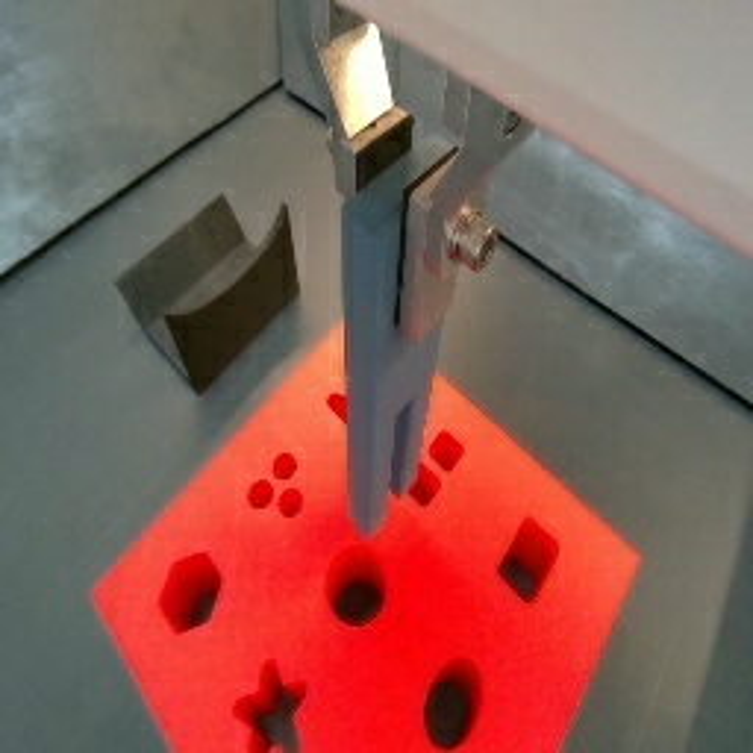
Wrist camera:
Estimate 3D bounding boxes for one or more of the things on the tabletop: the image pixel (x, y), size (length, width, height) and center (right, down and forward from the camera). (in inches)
dark gray curved block: [204, 292], [4.6, 4.2, 2.5], [-5.8, -2.6, 15.8] in

